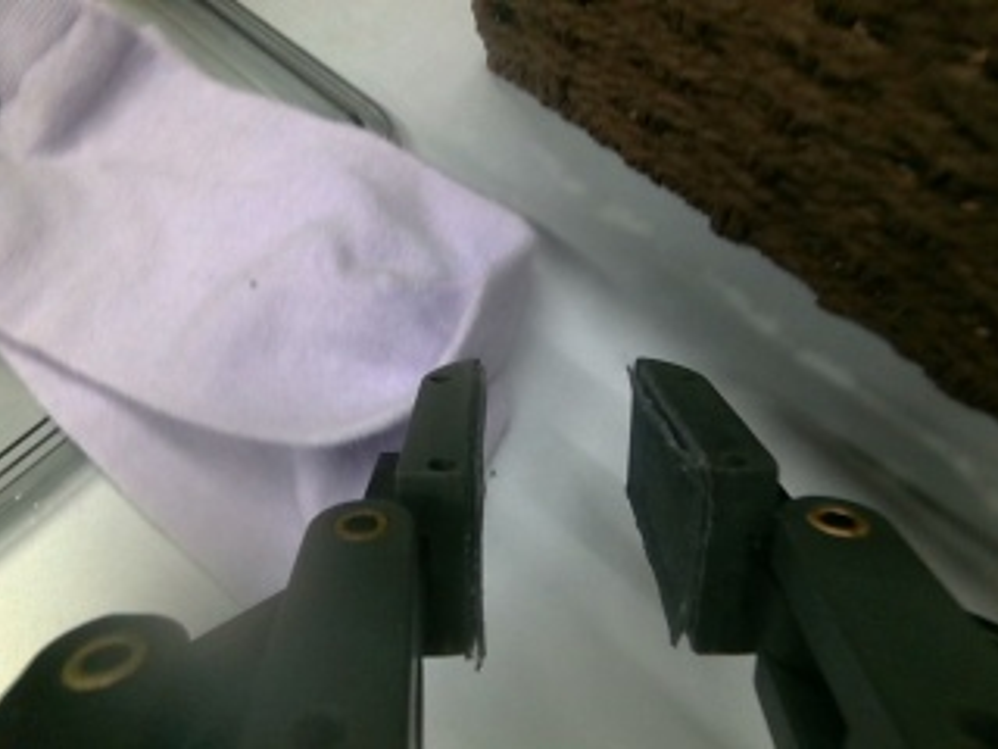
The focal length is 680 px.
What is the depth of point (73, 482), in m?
0.14
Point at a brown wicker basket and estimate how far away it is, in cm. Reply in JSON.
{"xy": [909, 141], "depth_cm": 10.6}
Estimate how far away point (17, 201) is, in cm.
15.5
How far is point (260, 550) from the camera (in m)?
0.12
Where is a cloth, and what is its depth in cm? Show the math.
Location: (219, 269)
Opposite edges: (46, 408), (304, 115)
Size in pixels = √((304 − 46)² + (408 − 115)²) = 390 px
Actual size ≈ 8.4 cm
Depth = focal length × actual size ÷ size in pixels = 680 × 8.4 ÷ 390 = 14.6 cm
